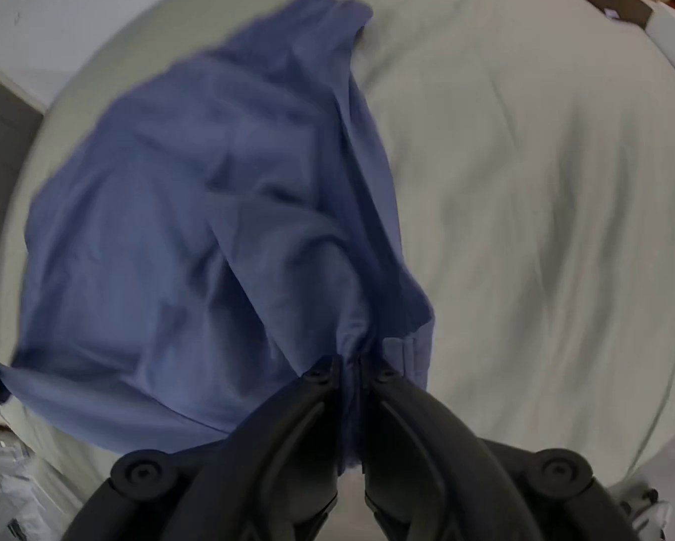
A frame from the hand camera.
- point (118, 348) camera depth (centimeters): 19.2
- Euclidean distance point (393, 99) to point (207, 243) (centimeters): 16.9
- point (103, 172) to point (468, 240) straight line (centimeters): 34.6
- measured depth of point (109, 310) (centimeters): 20.0
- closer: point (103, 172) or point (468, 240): point (468, 240)
